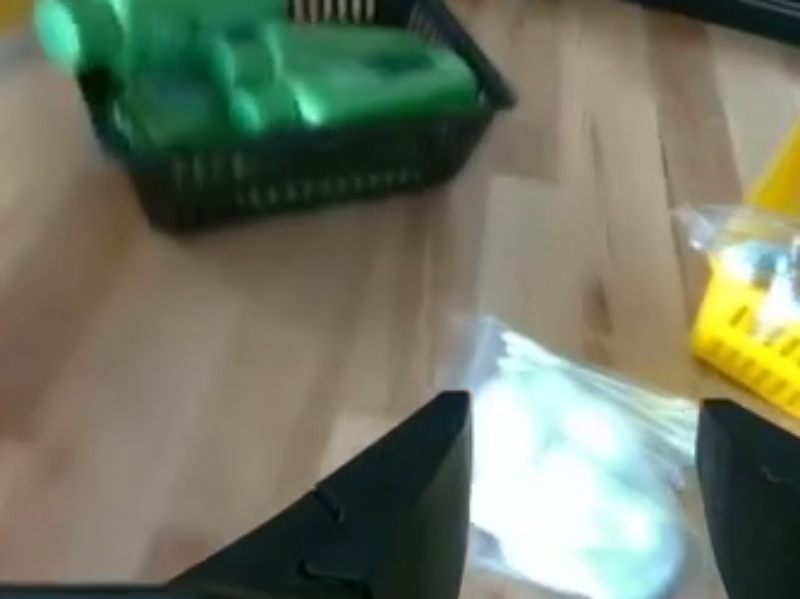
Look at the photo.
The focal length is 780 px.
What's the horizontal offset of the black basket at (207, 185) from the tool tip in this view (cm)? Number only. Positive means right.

-12.3

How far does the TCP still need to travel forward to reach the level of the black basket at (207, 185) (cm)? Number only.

18.0

